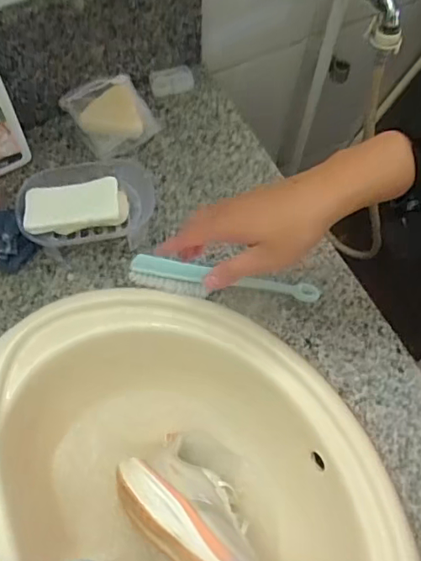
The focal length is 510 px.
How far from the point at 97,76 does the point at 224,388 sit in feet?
1.390

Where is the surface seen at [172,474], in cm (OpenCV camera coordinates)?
(-4.3, 21.6, 55.4)

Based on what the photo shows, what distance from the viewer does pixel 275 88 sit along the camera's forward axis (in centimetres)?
89.6

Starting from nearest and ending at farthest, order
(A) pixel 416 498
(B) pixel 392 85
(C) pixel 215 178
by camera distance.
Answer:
(A) pixel 416 498
(C) pixel 215 178
(B) pixel 392 85

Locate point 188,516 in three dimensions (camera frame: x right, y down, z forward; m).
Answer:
(-0.023, 0.247, 0.516)

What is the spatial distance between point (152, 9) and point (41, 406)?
1.579 ft

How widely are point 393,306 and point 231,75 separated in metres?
0.463

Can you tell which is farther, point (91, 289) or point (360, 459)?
point (91, 289)

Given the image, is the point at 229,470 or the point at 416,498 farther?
the point at 229,470

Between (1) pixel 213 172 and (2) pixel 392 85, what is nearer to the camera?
(1) pixel 213 172

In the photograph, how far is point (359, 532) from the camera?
498 millimetres

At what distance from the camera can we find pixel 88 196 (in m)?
0.565

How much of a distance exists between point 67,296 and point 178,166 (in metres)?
0.217

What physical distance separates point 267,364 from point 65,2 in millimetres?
450

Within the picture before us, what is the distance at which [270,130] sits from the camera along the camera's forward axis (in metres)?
0.985

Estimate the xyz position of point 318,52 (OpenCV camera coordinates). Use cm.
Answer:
(16.7, -35.5, 85.6)

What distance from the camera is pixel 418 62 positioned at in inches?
40.62

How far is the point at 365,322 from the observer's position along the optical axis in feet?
1.898

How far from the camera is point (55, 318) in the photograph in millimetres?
552

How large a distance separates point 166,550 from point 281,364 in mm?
235

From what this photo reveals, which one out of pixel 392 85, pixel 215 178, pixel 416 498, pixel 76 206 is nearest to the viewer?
pixel 416 498

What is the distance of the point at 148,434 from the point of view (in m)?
0.605

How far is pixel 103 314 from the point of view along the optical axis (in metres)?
0.559
